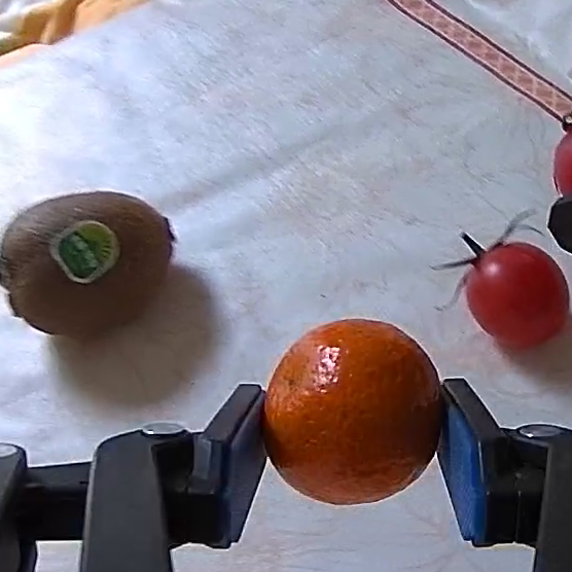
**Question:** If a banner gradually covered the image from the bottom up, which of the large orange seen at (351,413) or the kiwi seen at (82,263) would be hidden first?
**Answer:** the large orange

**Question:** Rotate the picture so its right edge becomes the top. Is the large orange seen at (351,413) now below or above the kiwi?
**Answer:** above

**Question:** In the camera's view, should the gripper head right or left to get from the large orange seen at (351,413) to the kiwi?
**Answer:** left

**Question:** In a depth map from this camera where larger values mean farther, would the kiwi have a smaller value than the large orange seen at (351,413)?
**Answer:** no

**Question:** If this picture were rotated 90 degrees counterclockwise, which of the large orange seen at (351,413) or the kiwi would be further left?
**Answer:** the kiwi

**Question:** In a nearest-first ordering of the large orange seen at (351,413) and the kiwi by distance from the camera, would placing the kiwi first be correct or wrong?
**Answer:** wrong

